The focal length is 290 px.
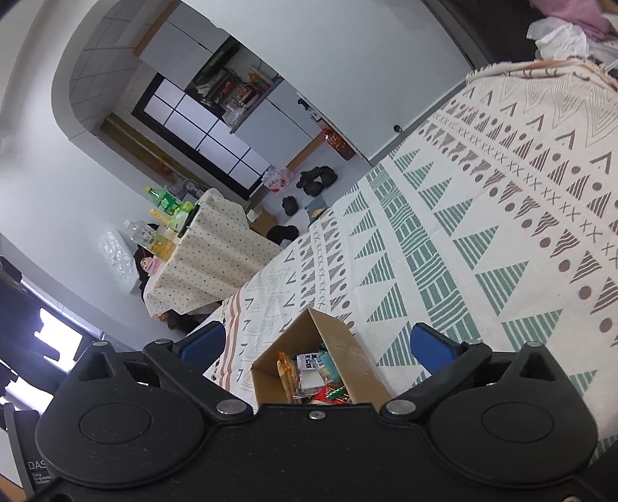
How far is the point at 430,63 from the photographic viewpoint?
1309 mm

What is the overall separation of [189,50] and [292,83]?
1.67 metres

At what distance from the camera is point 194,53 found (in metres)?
2.13

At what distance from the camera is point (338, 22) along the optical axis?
116.2 centimetres

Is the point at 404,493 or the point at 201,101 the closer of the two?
the point at 404,493

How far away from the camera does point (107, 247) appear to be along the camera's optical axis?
164.0cm

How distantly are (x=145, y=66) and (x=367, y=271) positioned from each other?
351.5 cm

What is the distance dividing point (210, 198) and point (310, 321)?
885mm

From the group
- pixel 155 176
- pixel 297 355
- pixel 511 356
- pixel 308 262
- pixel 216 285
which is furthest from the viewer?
pixel 155 176

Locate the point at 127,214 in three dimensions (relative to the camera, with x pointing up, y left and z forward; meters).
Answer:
(0.279, 1.319, 1.688)

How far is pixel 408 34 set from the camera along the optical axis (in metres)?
1.20

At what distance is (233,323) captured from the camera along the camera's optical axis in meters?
0.86

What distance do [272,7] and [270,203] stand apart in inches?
75.68

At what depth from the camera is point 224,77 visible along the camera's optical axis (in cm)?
258.0

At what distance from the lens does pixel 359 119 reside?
61.31 inches

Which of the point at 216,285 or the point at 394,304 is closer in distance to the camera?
the point at 394,304

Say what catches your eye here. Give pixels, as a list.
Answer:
- box [321, 347]

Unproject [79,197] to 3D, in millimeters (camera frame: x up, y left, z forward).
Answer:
(397, 1666, 1485)
